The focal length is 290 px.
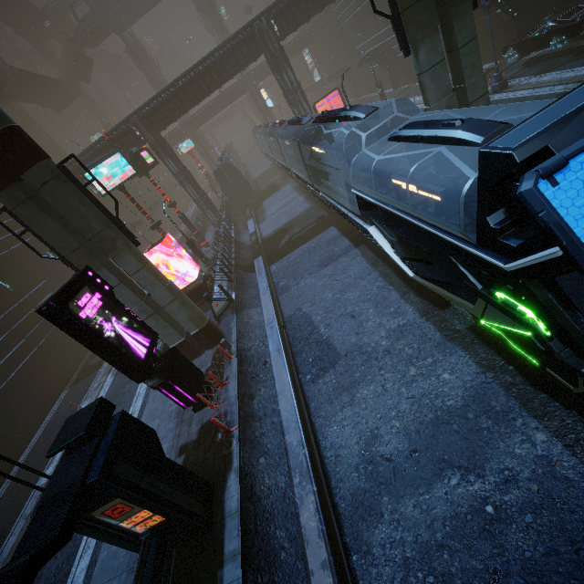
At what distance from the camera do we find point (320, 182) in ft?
52.6

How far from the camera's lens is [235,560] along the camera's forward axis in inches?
255

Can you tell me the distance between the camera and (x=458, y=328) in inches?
352

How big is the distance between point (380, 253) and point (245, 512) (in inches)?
448

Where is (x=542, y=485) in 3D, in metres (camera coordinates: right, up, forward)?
(4.80, -3.71, 5.59)

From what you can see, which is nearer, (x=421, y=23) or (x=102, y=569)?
(x=102, y=569)

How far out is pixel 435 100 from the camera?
1036 centimetres

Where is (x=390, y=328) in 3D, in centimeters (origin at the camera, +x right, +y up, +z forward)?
(349, -128, 1039)

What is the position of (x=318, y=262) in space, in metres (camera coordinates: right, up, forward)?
(1.53, 1.69, 16.62)

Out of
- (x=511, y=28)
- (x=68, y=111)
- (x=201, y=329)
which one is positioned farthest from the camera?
(x=68, y=111)

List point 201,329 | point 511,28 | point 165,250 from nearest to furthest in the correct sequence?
point 201,329 → point 511,28 → point 165,250

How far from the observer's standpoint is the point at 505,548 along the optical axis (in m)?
5.27

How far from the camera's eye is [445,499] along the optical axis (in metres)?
6.20

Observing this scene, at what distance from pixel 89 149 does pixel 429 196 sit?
31.6 m

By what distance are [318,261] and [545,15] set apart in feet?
68.5

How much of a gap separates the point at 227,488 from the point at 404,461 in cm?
470

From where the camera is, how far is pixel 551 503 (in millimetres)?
5371

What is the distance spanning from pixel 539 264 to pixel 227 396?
9.80 metres

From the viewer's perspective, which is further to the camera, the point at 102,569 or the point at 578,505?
the point at 102,569

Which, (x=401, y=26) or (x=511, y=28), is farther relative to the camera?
(x=511, y=28)

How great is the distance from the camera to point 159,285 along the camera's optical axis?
11.8 metres

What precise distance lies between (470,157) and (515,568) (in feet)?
28.4

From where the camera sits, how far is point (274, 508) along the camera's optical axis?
759 cm
